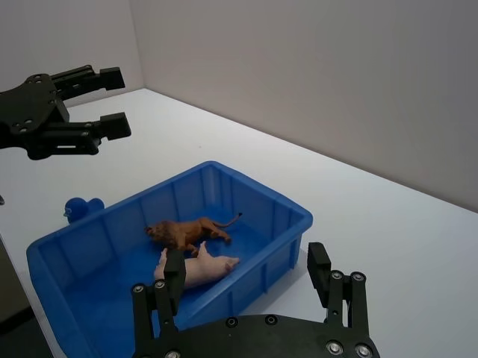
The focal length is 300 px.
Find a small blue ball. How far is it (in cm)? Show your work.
Position in the image: (79, 208)
Opposite edges: (64, 214), (99, 198)
Size in pixels = sqrt((99 - 64)^2 + (214 - 198)^2) = 38 px
Real size: about 5.0 cm
Depth = focal length * real size / size in pixels = 300 * 5.0 / 38 = 39.5 cm
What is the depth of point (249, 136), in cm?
64.0
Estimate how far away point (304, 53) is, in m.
0.515
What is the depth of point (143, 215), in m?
0.363
